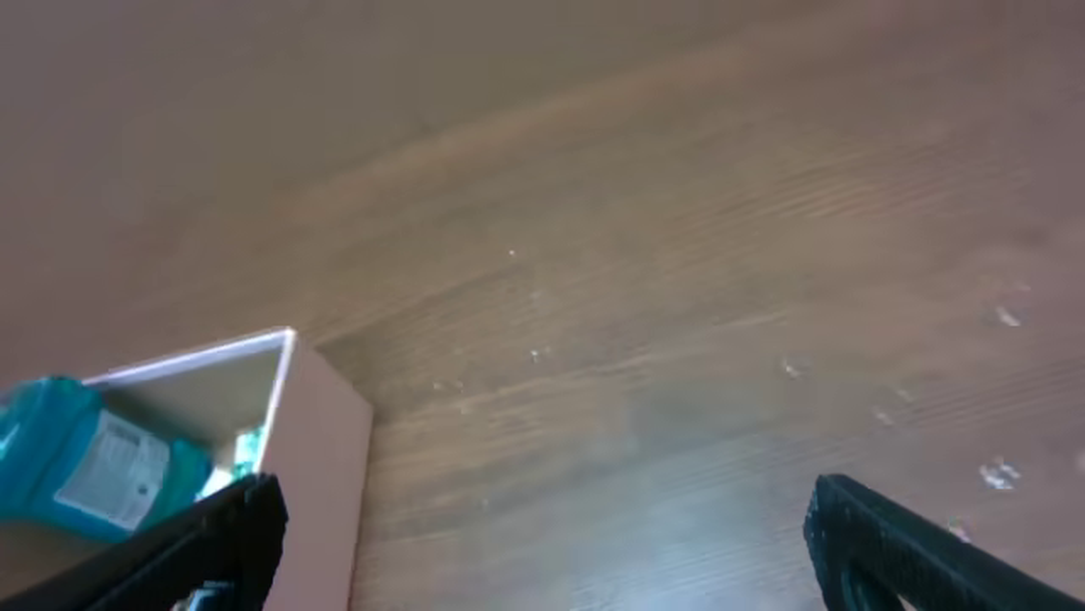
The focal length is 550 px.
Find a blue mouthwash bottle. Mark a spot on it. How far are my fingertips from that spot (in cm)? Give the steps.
Where the fingertips would meet: pixel (536, 505), depth ≈ 9.5 cm
Blue mouthwash bottle: pixel (99, 476), depth ≈ 32.9 cm
Forward = object depth − fingertip depth = 32.9 − 9.5 = 23.4 cm
Right of the fingertips ≈ -26.4 cm
Down from the fingertips ≈ 6.9 cm
Straight-line distance = √(forward² + right² + down²) = √(23.4² + (-26.4)² + 6.9²) = 35.9 cm
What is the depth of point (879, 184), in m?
0.41
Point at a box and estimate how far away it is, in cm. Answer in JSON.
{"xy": [239, 384], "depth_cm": 37.0}
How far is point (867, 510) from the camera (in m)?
0.08
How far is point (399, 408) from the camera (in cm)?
40.3
